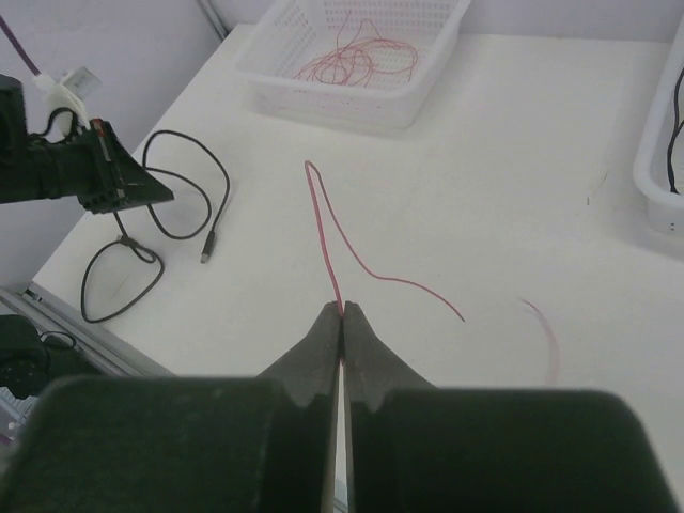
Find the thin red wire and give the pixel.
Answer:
(322, 230)

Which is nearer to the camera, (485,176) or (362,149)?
(485,176)

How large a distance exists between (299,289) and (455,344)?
0.714 ft

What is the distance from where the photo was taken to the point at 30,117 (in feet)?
2.41

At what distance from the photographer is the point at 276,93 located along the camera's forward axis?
692mm

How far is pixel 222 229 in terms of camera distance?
662mm

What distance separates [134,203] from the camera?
0.51m

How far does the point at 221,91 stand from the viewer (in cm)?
84.3

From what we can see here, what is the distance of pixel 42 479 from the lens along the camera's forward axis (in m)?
0.03

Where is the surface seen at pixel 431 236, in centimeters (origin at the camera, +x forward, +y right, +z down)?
(54.6, 11.5, -3.3)

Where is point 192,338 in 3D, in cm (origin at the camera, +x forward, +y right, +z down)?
(58.3, -21.1, 10.7)

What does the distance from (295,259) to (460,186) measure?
9.82 inches

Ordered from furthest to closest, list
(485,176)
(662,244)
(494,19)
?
(494,19) > (485,176) > (662,244)

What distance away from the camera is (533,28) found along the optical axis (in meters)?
0.65

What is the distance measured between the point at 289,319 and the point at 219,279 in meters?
0.14

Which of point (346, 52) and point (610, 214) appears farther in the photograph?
point (346, 52)

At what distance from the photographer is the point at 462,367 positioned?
0.46 meters

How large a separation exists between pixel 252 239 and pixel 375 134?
0.26m
